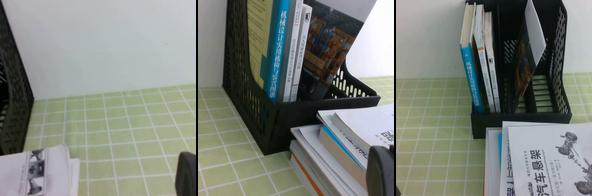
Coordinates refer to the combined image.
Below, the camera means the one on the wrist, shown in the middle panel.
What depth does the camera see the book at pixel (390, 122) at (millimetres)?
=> Close to 440 millimetres.
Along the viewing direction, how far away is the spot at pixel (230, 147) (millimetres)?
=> About 441 millimetres.
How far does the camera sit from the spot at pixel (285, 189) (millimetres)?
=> The spot at pixel (285, 189) sits about 388 millimetres away.
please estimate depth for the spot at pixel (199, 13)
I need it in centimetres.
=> Roughly 51.2 centimetres.
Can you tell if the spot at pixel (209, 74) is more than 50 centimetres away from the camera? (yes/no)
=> Yes
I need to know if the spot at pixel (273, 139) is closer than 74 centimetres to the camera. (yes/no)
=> Yes
